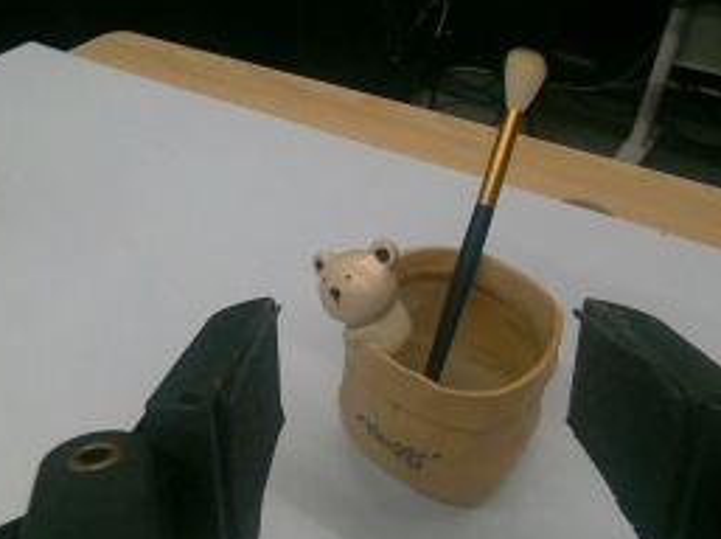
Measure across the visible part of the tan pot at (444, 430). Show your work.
Physical size ~ 9.2 cm
Opposite edges: (392, 473), (509, 268)
Size in pixels = sqrt((509 - 392)**2 + (473 - 268)**2) = 236 px
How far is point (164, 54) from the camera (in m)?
0.59
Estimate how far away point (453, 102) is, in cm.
176.9
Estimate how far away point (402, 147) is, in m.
0.47
